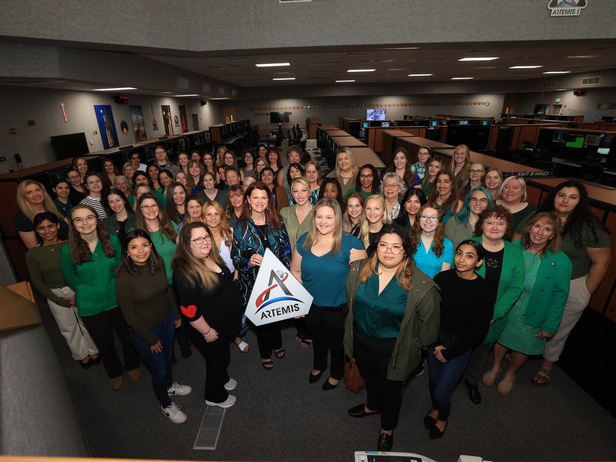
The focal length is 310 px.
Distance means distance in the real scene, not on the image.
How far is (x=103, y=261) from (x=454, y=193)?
3.86 m

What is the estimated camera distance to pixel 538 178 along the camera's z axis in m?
4.49

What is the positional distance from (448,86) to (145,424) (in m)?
22.7

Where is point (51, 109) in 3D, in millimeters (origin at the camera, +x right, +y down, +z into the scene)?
(-6969, -3300, 8084)

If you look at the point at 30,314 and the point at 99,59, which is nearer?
the point at 30,314

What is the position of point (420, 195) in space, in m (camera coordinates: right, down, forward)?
(1.13, -0.36, 3.18)

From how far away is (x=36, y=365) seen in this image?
3.45ft

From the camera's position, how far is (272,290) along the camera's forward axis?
2655 millimetres

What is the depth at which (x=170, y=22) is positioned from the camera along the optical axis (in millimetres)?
4856

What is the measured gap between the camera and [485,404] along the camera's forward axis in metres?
2.97

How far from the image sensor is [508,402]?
9.79ft

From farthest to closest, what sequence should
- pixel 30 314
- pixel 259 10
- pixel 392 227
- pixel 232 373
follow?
pixel 259 10
pixel 232 373
pixel 392 227
pixel 30 314

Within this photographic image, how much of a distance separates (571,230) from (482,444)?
80.0 inches

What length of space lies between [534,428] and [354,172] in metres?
3.43

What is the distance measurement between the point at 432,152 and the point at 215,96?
11.1 m

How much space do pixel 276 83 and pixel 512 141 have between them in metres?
11.9

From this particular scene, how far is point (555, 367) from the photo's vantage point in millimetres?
3434

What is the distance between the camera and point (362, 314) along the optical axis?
7.52ft

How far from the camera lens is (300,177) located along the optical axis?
349cm

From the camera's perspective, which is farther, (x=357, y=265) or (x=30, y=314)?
(x=357, y=265)

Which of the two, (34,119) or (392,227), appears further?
(34,119)

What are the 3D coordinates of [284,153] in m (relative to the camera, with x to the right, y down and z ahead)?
(-1.33, -4.37, 17.32)

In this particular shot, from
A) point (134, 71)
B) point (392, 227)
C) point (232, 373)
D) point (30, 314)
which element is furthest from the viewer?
point (134, 71)
